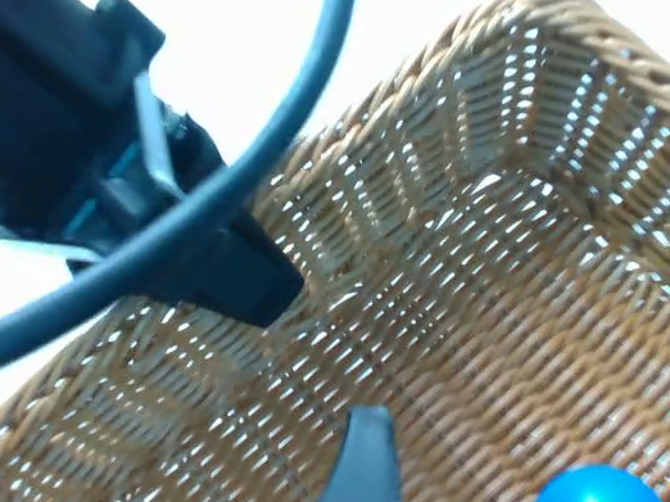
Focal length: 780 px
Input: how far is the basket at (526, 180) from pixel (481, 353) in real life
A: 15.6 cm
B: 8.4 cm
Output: B: 8.4 cm
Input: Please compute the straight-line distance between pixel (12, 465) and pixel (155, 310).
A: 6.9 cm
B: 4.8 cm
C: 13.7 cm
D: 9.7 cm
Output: A: 6.9 cm
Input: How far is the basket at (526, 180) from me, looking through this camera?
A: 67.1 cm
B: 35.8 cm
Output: B: 35.8 cm
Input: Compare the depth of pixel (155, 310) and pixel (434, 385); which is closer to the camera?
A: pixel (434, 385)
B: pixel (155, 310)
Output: B: pixel (155, 310)
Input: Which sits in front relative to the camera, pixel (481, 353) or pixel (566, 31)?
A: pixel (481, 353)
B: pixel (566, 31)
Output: B: pixel (566, 31)
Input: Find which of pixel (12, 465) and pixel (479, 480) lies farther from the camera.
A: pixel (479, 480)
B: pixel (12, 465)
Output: A: pixel (479, 480)
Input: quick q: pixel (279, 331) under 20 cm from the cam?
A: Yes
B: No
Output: B: No
